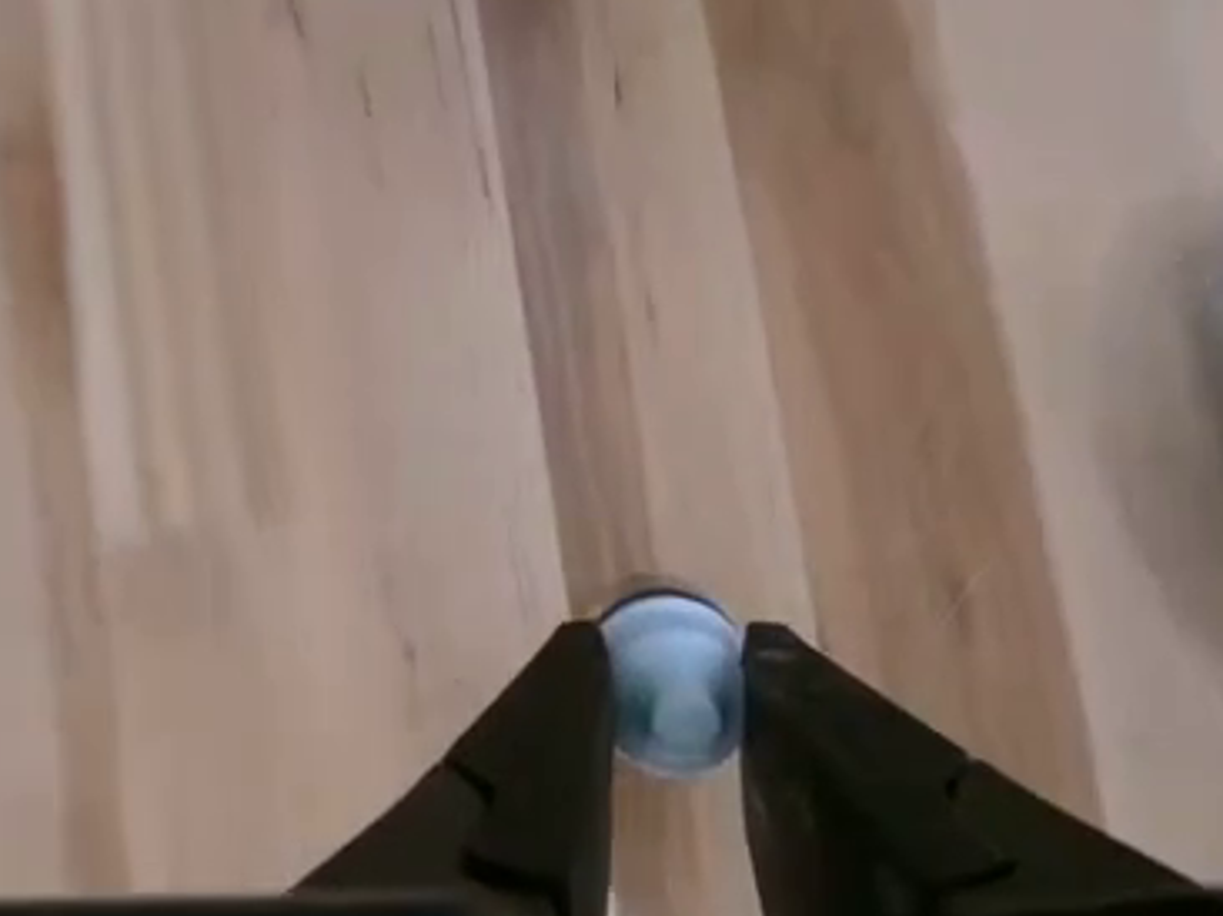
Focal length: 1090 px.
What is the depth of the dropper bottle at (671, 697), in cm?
10.7
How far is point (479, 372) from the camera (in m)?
0.21
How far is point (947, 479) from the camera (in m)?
0.20
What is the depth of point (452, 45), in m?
0.21
